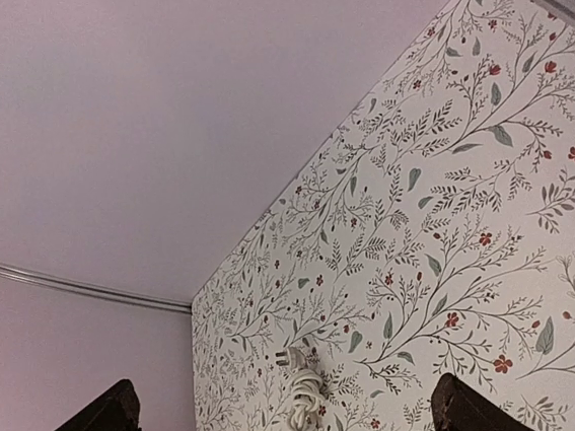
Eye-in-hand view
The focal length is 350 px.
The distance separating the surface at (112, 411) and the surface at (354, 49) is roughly 52.5 centimeters.
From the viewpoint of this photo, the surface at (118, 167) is 59.5 centimeters away.
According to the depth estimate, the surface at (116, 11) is 37.4 centimeters from the camera.
